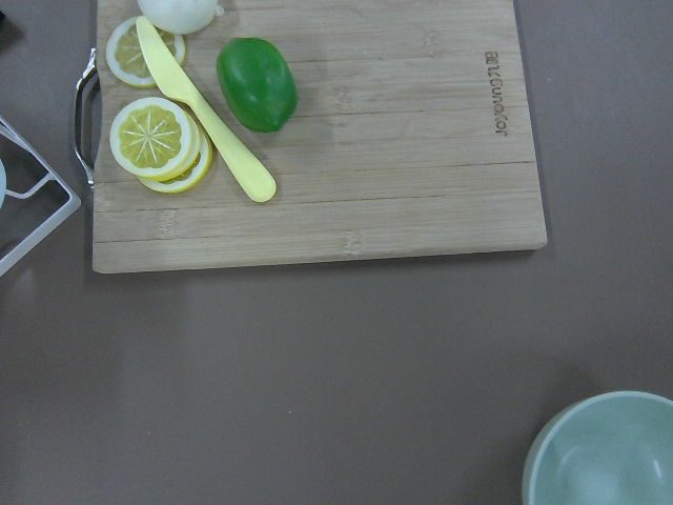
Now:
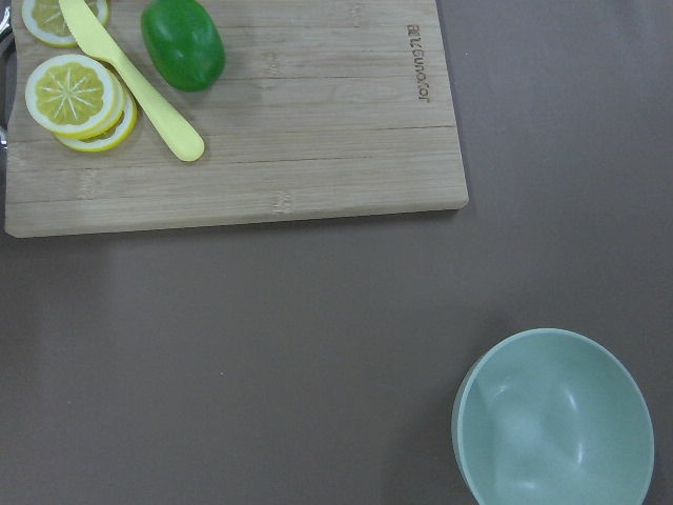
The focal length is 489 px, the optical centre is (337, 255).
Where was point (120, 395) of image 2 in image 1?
[193, 428]
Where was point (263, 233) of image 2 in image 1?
[331, 271]
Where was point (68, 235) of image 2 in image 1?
[148, 271]
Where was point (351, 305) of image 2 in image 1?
[419, 348]
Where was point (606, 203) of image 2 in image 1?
out of view
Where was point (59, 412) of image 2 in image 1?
[137, 442]
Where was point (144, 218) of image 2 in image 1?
[218, 258]
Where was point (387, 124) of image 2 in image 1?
[461, 160]
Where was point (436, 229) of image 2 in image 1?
[511, 270]
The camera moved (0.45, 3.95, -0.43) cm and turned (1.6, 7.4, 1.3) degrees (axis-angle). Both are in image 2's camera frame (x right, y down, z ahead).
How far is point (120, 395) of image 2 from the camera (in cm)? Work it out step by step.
Same point in image 1: (193, 428)
Lens distortion: small
With the camera's turn undone = (193, 428) rotated by (-1.6, -7.4, -1.3) degrees = (124, 457)
Parallax in y = 457 - 395 = 62 px
Pixels from centre = 457 - 255 = 202 px
Depth = (focal length × move down - pixels from centre × move ahead) / parallax = (489 × 3.95 - 202 × (-0.43)) / 62 = (1931.55 - (-86.86)) / 62 = 2018.41 / 62 = 32.6 cm
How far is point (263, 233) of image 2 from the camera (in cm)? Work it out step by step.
Same point in image 1: (331, 271)
Lens distortion: small
With the camera's turn undone = (331, 271) rotated by (-1.6, -7.4, -1.3) degrees = (268, 286)
Parallax in y = 286 - 233 = 53 px
Pixels from centre = 286 - 255 = 31 px
Depth = (focal length × move down - pixels from centre × move ahead) / parallax = (489 × 3.95 - 31 × (-0.43)) / 53 = (1931.55 - (-13.33)) / 53 = 1944.88 / 53 = 36.7 cm
